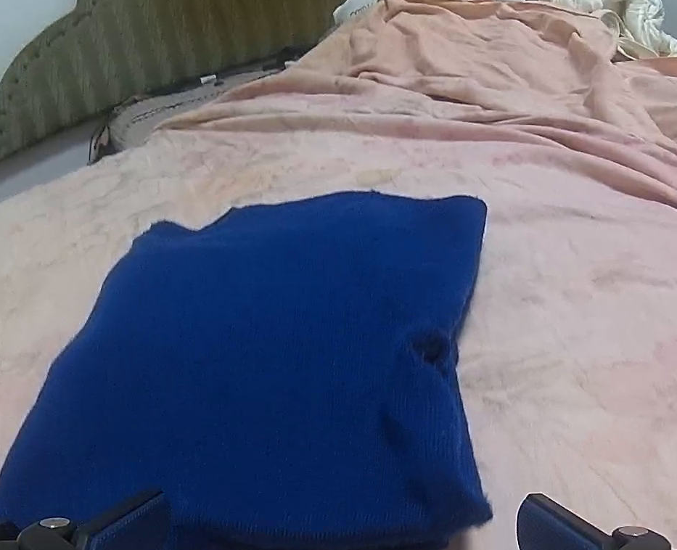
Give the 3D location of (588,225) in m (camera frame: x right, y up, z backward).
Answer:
(0.162, 0.037, -0.328)

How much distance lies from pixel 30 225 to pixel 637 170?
2.094 feet

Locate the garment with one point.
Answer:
(271, 376)

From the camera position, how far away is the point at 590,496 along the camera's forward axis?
17.1 cm

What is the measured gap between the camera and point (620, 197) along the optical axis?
35.5 centimetres

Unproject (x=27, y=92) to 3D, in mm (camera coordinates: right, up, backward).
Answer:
(-870, 554, -1299)

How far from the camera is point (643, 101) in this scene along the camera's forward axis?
0.46 meters

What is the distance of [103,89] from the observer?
1.40m

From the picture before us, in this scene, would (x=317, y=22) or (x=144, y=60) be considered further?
(x=317, y=22)

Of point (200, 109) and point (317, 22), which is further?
point (317, 22)

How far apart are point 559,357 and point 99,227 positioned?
0.44 meters

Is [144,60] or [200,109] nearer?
[200,109]

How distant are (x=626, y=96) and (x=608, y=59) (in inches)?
2.58

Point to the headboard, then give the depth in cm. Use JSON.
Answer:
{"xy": [228, 20], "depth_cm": 149.0}

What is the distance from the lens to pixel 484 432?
208mm

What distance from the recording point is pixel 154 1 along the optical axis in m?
1.37

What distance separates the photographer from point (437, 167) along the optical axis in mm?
434

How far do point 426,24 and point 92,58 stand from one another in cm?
105.6

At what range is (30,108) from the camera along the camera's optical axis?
1.32 m
